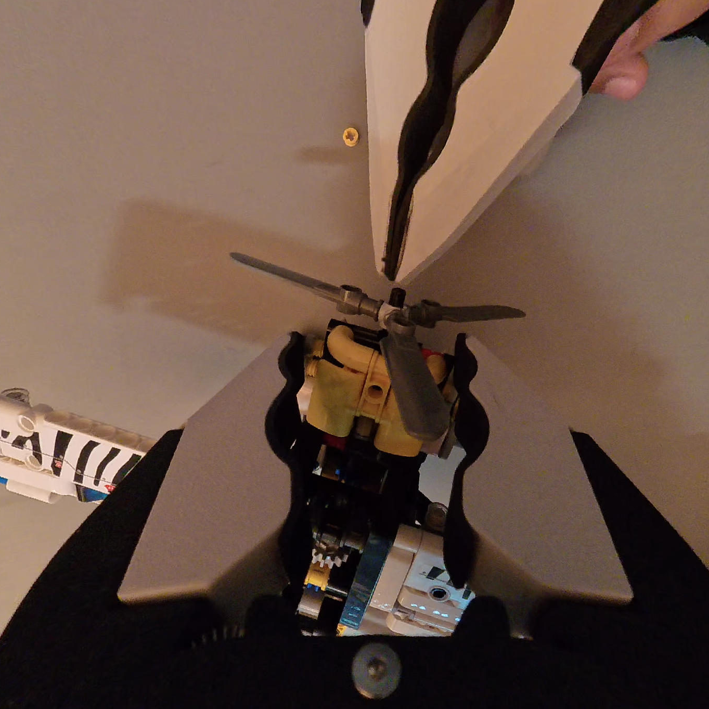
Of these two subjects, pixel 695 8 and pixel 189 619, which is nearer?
pixel 189 619

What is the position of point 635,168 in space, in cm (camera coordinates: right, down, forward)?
(13.7, -8.9, 20.0)

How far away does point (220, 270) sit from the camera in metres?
0.232

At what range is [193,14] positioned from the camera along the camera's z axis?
0.736 feet

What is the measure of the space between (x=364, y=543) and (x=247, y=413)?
66 mm

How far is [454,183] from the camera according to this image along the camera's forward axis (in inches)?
4.29

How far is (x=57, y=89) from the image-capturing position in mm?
237

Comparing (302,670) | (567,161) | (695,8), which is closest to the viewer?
(302,670)

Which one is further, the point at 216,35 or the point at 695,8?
the point at 216,35

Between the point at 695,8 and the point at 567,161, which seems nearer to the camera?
the point at 695,8

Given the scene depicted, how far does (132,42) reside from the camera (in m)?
0.229

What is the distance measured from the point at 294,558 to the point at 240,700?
0.084 ft

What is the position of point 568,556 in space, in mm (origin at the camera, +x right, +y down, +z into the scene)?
(35, 33, 63)

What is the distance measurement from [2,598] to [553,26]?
0.386m

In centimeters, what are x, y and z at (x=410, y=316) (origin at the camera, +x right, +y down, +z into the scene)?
(1.9, -1.2, 13.8)

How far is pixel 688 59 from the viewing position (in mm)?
195

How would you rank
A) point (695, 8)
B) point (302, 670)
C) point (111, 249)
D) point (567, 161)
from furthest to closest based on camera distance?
point (111, 249) → point (567, 161) → point (695, 8) → point (302, 670)

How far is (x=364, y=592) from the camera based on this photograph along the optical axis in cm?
13.8

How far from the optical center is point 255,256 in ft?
0.753

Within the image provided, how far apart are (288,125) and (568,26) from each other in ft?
0.514

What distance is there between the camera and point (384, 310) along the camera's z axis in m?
0.135

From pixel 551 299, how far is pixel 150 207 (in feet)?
0.700

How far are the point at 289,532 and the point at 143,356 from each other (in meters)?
0.202
